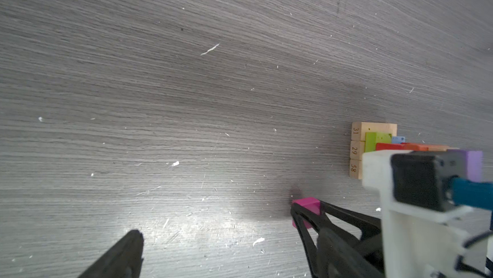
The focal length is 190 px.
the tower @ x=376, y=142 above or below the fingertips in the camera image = above
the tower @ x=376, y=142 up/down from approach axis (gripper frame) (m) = down: 0.035
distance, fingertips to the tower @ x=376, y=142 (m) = 0.252
